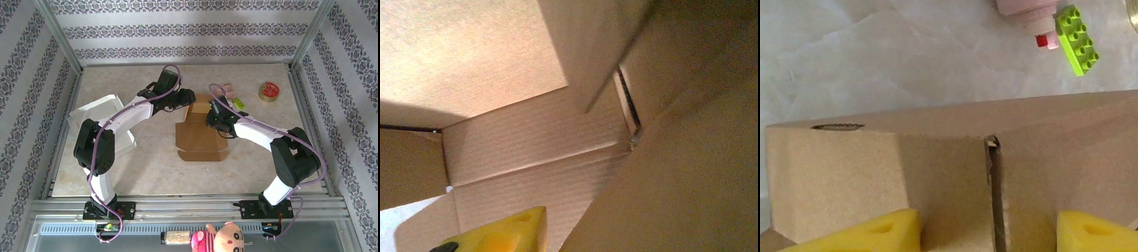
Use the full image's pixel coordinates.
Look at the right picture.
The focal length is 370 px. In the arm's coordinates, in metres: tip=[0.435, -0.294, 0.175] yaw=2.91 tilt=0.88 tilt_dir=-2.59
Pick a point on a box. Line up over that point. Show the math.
Box: at (1066, 148)
Going straight down, the gripper lands at: (988, 228)
Gap right in the picture ≈ 0.019 m
Gap up in the picture ≈ 0.021 m
Picture right, in the arm's axes = (cos(yaw), sin(yaw)) = (cos(2.91), sin(2.91)) = (-0.973, 0.230)
Picture up, in the arm's axes = (-sin(yaw), cos(yaw)) = (-0.230, -0.973)
Move = gap right × picture right + gap up × picture up = 0.019 × (-0.973, 0.230) + 0.021 × (-0.230, -0.973) = (-0.023, -0.016) m
New position = tip + move = (0.435, -0.294) + (-0.023, -0.016) = (0.412, -0.310) m
Length of the move = √((-0.023)² + (-0.016)²) = 0.028 m
Already lined up (within 0.02 m)? 0.028 ≥ 0.02, so no
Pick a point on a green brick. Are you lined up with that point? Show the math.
Green brick: at (1077, 40)
Going straight down, the gripper lands at: (988, 228)
Gap right in the picture ≈ 0.229 m
Gap up in the picture ≈ 0.119 m
Picture right, in the arm's axes = (cos(yaw), sin(yaw)) = (cos(2.91), sin(2.91)) = (-0.973, 0.230)
Picture up, in the arm's axes = (-sin(yaw), cos(yaw)) = (-0.230, -0.973)
Move = gap right × picture right + gap up × picture up = 0.229 × (-0.973, 0.230) + 0.119 × (-0.230, -0.973) = (-0.250, -0.063) m
New position = tip + move = (0.435, -0.294) + (-0.250, -0.063) = (0.185, -0.357) m
Length of the move = √((-0.250)² + (-0.063)²) = 0.258 m
Lined up (within 0.02 m)? 0.258 ≥ 0.02, so no
